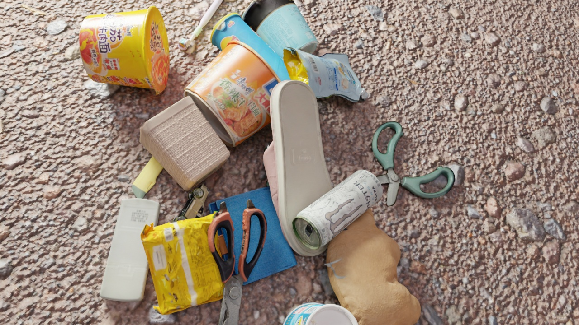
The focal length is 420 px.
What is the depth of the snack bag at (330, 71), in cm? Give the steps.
Edges: (283, 48), (367, 97)
Actual size across the line of sight: about 17.3 cm
Apparent size = sqrt((367 - 283)^2 + (97 - 48)^2) = 97 px
Distance = focal length * actual size / apparent size = 420 * 17.3 / 97 = 74.9 cm
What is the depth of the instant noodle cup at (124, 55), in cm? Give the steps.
Edges: (79, 48), (168, 48)
Actual size across the line of sight: about 14.9 cm
Apparent size = 168 - 79 = 89 px
Distance = focal length * actual size / apparent size = 420 * 14.9 / 89 = 70.3 cm
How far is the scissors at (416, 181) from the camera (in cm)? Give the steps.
Edges: (392, 121), (392, 205)
Actual size across the line of sight: about 15.1 cm
Apparent size = 205 - 121 = 84 px
Distance = focal length * actual size / apparent size = 420 * 15.1 / 84 = 75.5 cm
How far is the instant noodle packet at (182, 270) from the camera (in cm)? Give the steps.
Edges: (176, 221), (192, 306)
Actual size across the line of sight: about 12.2 cm
Apparent size = sqrt((192 - 176)^2 + (306 - 221)^2) = 86 px
Distance = focal length * actual size / apparent size = 420 * 12.2 / 86 = 59.6 cm
